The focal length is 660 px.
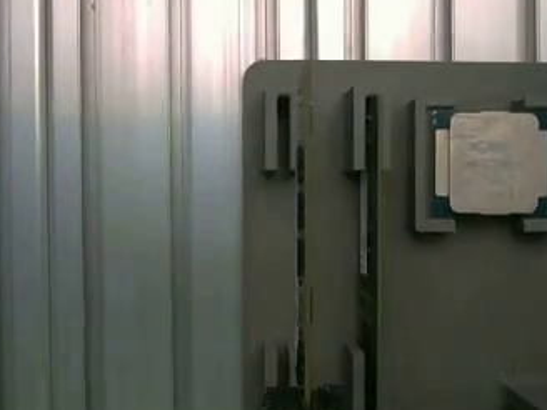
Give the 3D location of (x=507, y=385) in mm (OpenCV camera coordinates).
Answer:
(103, 80, 290)

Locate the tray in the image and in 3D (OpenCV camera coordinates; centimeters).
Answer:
[467,312], at (8.6, 4.7, 29.1)

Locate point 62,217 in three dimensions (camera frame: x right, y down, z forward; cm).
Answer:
(-9.4, 0.6, 29.1)

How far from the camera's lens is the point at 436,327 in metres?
0.290

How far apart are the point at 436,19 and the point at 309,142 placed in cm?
8.4

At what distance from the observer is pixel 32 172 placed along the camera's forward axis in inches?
11.42

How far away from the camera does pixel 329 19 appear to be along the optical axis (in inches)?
11.66

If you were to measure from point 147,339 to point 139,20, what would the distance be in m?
0.143

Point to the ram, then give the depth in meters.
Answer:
(304, 245), 0.288 meters

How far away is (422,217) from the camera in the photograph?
28.0 cm

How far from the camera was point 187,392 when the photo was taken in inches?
11.58

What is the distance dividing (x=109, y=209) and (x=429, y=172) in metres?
0.141

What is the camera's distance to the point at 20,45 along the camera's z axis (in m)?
0.290

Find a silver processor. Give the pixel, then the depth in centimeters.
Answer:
(496, 165), 27.8 centimeters

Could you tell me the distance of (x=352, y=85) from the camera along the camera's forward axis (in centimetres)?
26.9

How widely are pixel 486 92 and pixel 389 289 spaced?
97mm

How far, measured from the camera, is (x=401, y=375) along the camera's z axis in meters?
0.290
